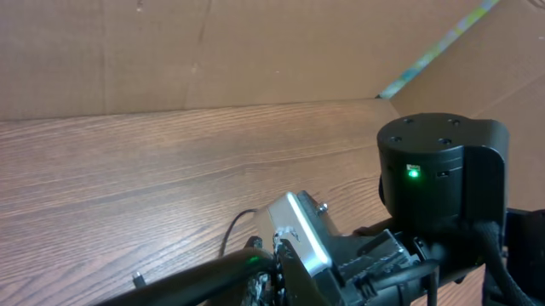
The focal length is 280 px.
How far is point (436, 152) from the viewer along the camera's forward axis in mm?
149

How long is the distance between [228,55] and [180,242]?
1.132 ft

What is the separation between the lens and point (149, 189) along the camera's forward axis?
477mm

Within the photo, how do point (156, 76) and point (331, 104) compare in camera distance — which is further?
point (331, 104)

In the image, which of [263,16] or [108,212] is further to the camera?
[263,16]

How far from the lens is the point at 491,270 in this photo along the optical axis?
15.6 cm

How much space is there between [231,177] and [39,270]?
0.32 metres

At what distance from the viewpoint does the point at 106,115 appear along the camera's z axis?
0.52 metres

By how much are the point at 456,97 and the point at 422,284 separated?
82.6 cm

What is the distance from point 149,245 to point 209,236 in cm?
9.5

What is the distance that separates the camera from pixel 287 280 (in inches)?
2.54

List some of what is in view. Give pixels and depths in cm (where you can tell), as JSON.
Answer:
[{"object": "thin cable", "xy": [229, 228]}, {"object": "cardboard wall", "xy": [255, 51], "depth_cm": 54.0}, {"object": "plug", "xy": [135, 278], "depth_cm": 39.6}]

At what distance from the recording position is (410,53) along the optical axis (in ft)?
2.60

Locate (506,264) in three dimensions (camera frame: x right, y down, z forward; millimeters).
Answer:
(144, 69, 169)

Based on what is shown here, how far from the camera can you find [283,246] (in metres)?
0.08

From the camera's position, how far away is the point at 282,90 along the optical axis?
691 mm

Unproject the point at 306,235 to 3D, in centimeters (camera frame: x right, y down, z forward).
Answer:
(1.5, 3.7, 12.4)

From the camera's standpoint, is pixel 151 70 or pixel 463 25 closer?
pixel 151 70
